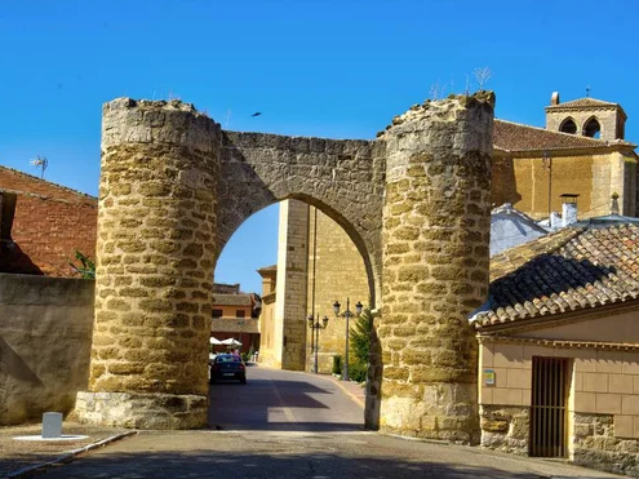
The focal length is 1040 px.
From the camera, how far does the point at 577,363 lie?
16148 mm

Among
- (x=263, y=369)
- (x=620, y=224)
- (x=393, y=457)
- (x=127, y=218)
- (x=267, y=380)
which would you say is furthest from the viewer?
(x=263, y=369)

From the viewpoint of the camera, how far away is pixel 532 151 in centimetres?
4297

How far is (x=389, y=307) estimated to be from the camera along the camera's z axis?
17012mm

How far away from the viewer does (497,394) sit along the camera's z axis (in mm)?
16100

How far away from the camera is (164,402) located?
51.6 feet

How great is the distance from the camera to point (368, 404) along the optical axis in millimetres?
17585

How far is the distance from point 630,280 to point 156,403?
308 inches

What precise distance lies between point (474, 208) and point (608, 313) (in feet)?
8.67

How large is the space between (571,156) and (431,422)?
1167 inches

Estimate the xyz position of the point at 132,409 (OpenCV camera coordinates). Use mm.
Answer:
(-2804, 2552, 15642)

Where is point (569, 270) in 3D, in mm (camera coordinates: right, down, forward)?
(4262, 527, 17777)

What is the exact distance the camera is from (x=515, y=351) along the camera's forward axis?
52.7 ft

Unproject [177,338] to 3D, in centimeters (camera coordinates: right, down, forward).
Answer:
(-218, 153, 1603)

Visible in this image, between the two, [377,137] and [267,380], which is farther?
[267,380]

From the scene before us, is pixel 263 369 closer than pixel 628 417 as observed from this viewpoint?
No

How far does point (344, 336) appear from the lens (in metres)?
47.8

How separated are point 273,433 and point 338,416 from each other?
501cm

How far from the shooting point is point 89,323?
1655 cm

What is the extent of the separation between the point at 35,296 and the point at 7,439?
2947 mm

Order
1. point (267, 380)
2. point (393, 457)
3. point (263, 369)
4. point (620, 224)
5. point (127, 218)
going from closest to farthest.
point (393, 457)
point (127, 218)
point (620, 224)
point (267, 380)
point (263, 369)

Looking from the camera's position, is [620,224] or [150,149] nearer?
[150,149]

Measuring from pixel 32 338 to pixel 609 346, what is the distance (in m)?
8.92
